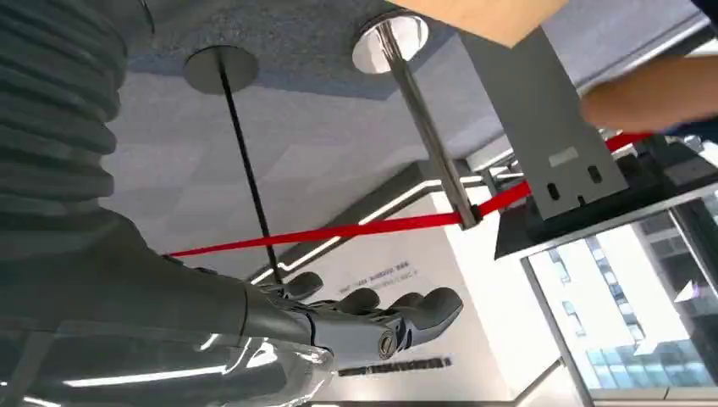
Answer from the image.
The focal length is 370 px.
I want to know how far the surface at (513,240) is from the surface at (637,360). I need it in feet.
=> The distance from the surface at (513,240) to the surface at (637,360) is 10.5 feet.
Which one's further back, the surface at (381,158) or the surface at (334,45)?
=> Between the surface at (381,158) and the surface at (334,45), the more distant from the lens is the surface at (381,158).
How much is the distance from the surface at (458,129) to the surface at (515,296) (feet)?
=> From the surface at (458,129) to the surface at (515,296) it is 4.3 feet.
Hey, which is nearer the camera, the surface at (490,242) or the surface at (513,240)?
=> Looking at the surface at (490,242) and the surface at (513,240), what sits nearer the lens is the surface at (513,240).
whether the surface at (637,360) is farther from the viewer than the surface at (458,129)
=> yes
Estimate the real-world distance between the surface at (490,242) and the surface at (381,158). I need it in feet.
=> The actual distance between the surface at (490,242) and the surface at (381,158) is close to 3.5 feet.
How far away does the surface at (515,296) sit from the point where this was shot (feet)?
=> From the viewpoint of this photo, the surface at (515,296) is 9.0 feet away.
